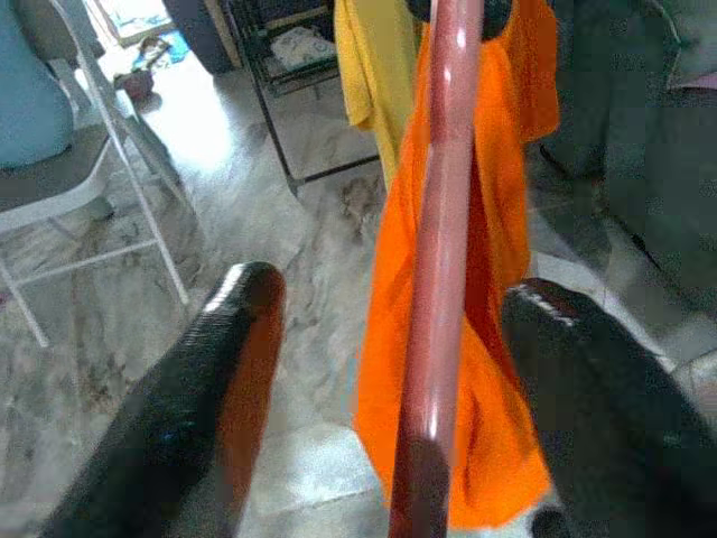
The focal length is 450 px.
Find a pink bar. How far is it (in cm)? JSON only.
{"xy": [443, 224], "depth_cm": 10.2}
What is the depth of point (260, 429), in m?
0.082
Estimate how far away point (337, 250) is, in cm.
127.6
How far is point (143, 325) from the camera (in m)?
1.189
